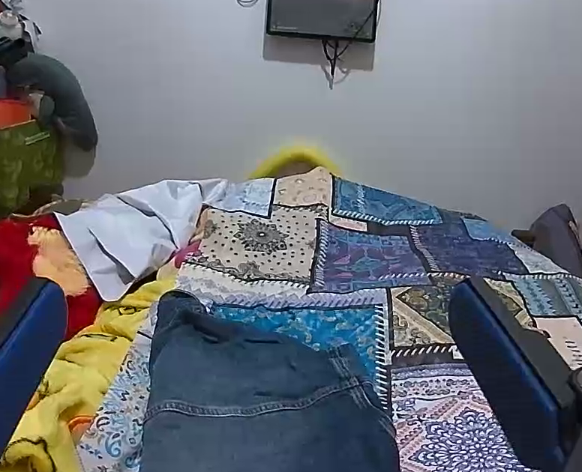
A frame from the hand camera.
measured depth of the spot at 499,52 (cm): 159.7
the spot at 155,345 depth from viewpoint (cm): 53.6
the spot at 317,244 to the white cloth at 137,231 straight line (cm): 35.6
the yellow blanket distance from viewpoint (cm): 49.7
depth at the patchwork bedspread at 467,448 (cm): 44.3
